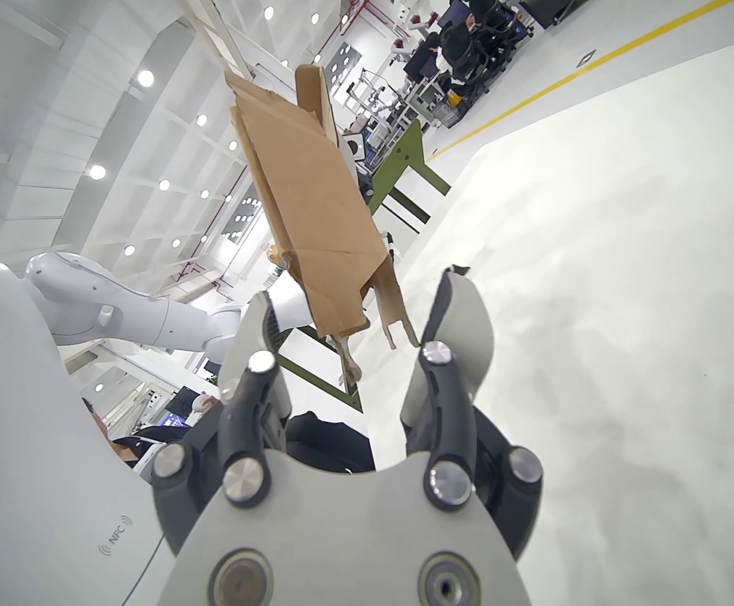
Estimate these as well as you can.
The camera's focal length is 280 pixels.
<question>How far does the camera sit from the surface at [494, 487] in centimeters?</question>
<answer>Estimated at 6.7cm.</answer>
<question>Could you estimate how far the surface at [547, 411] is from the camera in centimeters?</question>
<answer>21.3cm.</answer>
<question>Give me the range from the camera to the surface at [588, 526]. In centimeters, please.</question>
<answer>Somewhere near 15.1cm.</answer>
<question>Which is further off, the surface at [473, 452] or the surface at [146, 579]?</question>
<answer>My answer is the surface at [146, 579].</answer>
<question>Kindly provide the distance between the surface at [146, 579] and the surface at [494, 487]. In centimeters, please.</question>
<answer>Around 34.5cm.</answer>
